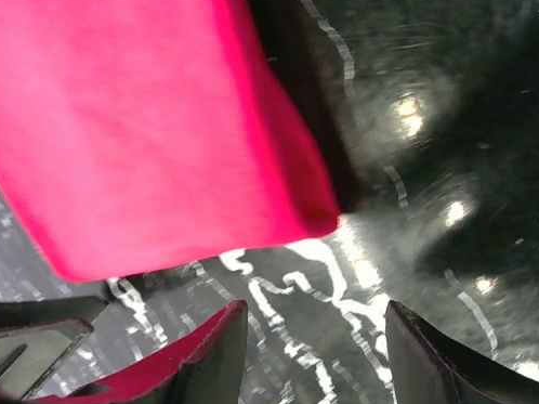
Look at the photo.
Q: How far ahead of your fingertips is the magenta cloth at x=95, y=173, counting only the way the gripper faces?
A: 3.0 inches
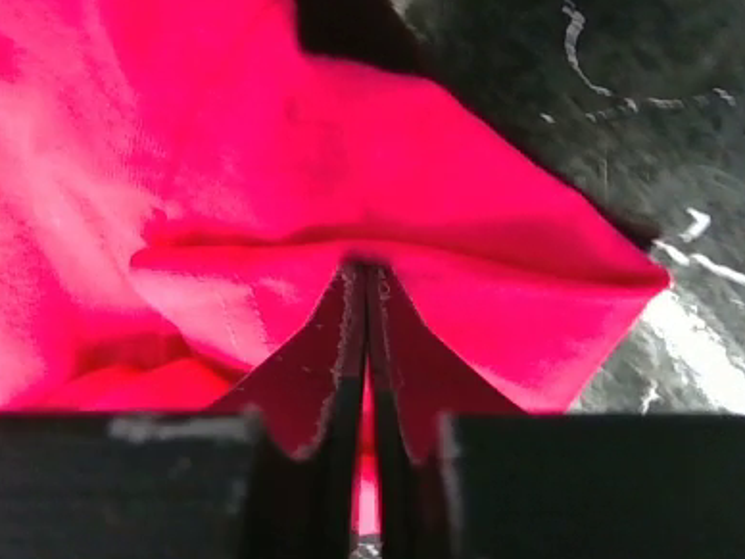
Q: How far ahead of your fingertips is the magenta cloth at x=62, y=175, counting only the way the gripper faces?
A: 0.5 inches
